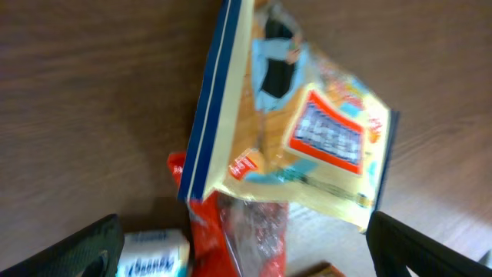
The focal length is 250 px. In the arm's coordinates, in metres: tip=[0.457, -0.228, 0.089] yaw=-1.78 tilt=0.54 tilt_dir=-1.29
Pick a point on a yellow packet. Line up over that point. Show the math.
Yellow packet: at (293, 133)
Where the gripper would land: (206, 186)
Error right in the image ~ 0.063 m
Error up in the image ~ 0.022 m
Image right, in the arm's axes = (cos(yaw), sin(yaw)) = (cos(-1.78), sin(-1.78)) = (-0.208, -0.978)
Image up, in the arm's axes = (-sin(yaw), cos(yaw)) = (0.978, -0.208)
Move = error right * image right + error up * image up = 0.063 * (-0.208, -0.978) + 0.022 * (0.978, -0.208) = (0.008, -0.066) m
Goal = tip + move = (0.457, -0.228) + (0.008, -0.066) = (0.465, -0.294) m
Length of the move = sqrt(0.008**2 + (-0.066)**2) = 0.066 m
Already lined up (within 0.02 m)? 0.066 >= 0.02, so no
